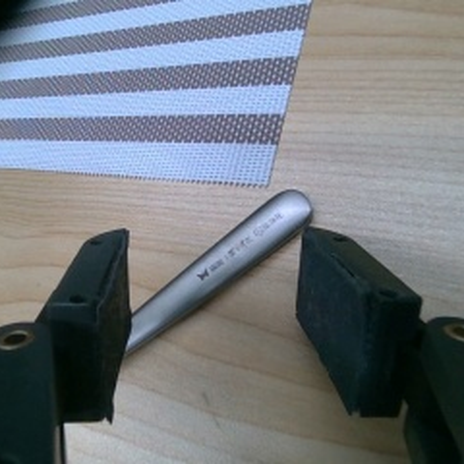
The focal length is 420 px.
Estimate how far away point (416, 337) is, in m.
0.07
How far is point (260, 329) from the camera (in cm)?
11.7
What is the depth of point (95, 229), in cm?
15.3
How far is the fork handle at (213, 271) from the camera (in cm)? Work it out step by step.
Actual span ~ 1.1 cm
Edge pixels: (201, 256), (225, 285)
Span in the image = sqrt((225 - 201)**2 + (285 - 256)**2) = 38 px
Distance = focal length * actual span / span in the image = 420 * 1.1 / 38 = 12.2 cm
